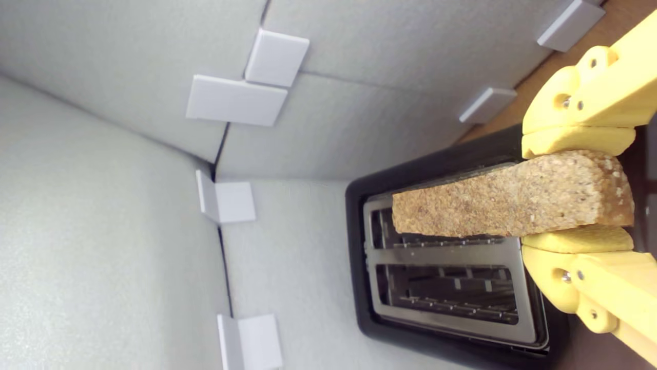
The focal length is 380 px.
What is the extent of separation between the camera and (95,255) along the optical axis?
1.235ft

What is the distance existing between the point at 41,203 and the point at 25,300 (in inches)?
3.75

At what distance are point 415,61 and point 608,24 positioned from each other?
267 millimetres

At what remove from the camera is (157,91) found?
0.460m

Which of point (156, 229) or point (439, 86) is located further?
point (439, 86)

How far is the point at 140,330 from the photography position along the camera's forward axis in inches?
14.75

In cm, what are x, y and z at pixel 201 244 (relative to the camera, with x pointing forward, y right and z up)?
(53.0, -16.2, -7.0)

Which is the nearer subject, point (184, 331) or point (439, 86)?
point (184, 331)

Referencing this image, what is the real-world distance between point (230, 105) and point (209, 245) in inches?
7.89

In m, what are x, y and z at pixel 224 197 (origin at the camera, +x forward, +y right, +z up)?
(0.633, -0.156, -0.006)

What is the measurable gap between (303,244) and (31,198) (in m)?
0.389

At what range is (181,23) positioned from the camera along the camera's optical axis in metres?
0.392

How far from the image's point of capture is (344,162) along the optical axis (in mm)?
699

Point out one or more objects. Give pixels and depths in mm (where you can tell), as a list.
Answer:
- bread (502,198)
- toaster (446,257): 407 mm

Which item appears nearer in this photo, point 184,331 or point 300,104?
point 184,331

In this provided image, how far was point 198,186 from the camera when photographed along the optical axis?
58.0cm

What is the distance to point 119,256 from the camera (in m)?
0.397

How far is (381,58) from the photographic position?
0.496 m
